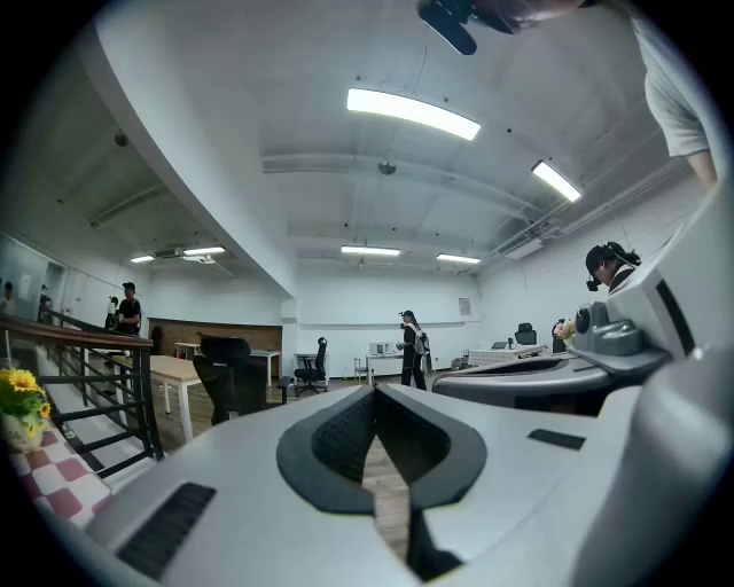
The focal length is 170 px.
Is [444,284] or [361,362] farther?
[444,284]

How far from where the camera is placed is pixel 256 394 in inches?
33.85

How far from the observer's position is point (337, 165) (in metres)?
1.945

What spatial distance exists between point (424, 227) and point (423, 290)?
192.2 centimetres

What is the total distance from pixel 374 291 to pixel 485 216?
9.710 feet

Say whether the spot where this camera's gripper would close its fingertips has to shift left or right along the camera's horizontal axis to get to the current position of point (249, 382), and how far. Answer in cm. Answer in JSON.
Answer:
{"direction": "left", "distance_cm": 70.6}

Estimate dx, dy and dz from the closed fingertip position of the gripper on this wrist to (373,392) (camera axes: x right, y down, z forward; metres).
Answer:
(-0.005, 0.006, -0.010)

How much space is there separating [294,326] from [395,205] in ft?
10.797

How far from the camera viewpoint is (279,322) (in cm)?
382.9

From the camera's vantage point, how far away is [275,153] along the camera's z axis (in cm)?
171.0

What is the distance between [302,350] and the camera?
383.0cm

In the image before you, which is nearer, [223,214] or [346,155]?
[223,214]

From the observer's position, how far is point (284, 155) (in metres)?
1.719

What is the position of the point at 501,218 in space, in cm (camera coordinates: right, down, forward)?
(257.1, -153.5, 271.0)

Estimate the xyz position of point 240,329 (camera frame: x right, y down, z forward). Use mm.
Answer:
(-3095, 776, 3598)

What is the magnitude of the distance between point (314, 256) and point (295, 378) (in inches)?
110.09

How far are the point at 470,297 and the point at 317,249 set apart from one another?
4.587 m

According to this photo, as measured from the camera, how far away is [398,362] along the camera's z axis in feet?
12.769

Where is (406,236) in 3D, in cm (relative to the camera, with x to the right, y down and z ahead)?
(78.3, -126.3, 344.7)

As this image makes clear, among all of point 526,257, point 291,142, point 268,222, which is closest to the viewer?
point 291,142

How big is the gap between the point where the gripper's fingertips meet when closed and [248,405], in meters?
1.229

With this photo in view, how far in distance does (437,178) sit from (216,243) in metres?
4.259

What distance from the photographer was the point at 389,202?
101.24 inches

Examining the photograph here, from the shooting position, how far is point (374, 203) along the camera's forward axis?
255.4cm

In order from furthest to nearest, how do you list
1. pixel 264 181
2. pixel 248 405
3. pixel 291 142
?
pixel 264 181, pixel 291 142, pixel 248 405

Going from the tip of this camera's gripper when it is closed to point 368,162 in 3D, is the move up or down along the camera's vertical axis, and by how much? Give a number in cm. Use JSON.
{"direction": "up", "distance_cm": 178.5}

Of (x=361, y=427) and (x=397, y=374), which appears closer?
(x=361, y=427)
